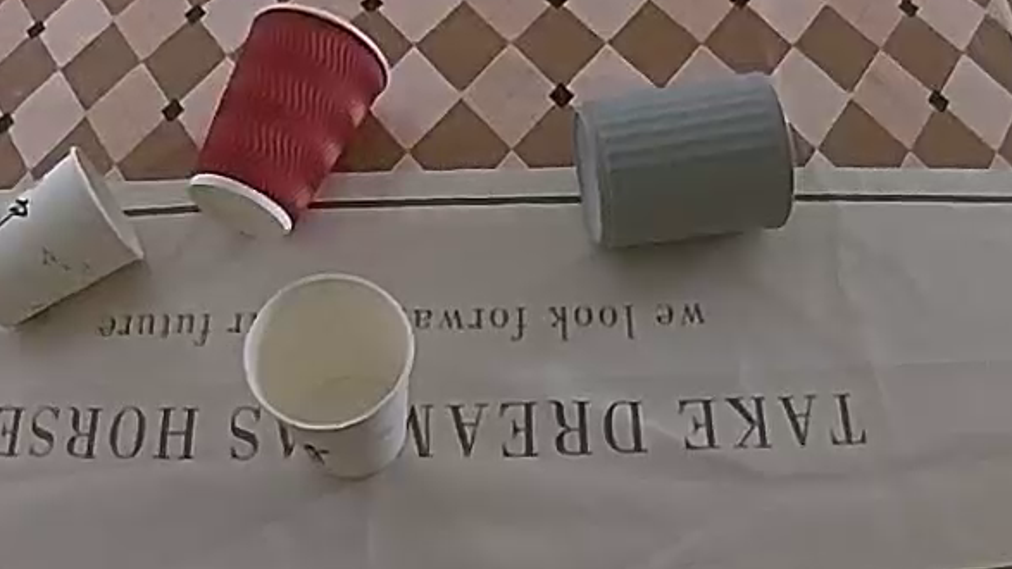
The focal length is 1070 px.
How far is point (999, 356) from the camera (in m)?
0.56
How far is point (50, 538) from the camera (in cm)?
49.7
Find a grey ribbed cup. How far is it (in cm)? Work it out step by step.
Position in the image: (671, 162)
Edge pixels: (580, 176), (790, 146)
Size in pixels = √((790 − 580)² + (176 − 146)²) = 212 px
Actual size ≈ 10.8 cm
Distance = focal length × actual size / size in pixels = 1070 × 10.8 / 212 = 54.5 cm
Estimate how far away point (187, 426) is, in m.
0.53
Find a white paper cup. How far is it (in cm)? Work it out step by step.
Position in the image: (326, 349)
Edge pixels: (285, 426), (400, 308)
Size in pixels = √((400 − 285)² + (426 − 308)²) = 165 px
Actual size ≈ 7.2 cm
Distance = focal length × actual size / size in pixels = 1070 × 7.2 / 165 = 46.7 cm
